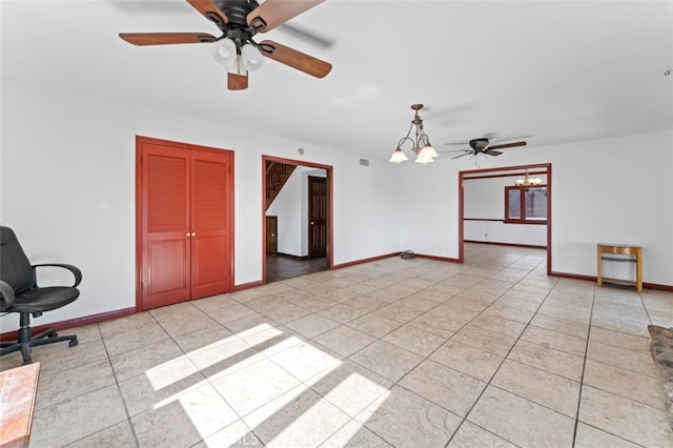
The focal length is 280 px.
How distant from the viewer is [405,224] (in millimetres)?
7633

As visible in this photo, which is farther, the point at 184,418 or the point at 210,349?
the point at 210,349

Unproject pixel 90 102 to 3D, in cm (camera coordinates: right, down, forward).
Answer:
(-271, -134, 309)

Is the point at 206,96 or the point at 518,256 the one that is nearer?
the point at 206,96

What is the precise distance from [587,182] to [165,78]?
6571mm

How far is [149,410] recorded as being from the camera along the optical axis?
178cm

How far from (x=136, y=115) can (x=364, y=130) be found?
3061mm

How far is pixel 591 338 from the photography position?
273 centimetres

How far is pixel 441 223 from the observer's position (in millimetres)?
6953

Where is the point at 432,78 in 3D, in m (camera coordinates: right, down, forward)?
(0.92, -1.40, 2.69)

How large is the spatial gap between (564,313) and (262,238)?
4.27 metres

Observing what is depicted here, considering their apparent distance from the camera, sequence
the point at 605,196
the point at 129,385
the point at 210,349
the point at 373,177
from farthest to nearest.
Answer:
the point at 373,177, the point at 605,196, the point at 210,349, the point at 129,385

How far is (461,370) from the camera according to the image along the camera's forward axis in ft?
7.22

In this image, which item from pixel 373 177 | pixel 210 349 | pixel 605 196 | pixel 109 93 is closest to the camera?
pixel 210 349

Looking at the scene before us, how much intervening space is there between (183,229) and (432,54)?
3548 mm

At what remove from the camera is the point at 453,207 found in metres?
6.73

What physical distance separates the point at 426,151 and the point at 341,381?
2514mm

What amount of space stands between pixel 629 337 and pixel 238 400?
3.64 metres

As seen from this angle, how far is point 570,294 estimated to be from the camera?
4.14 metres

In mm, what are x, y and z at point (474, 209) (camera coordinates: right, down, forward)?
(4978, -511, 10078)

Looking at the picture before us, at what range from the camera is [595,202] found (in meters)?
4.93

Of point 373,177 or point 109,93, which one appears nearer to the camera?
point 109,93

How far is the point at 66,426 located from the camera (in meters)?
1.66
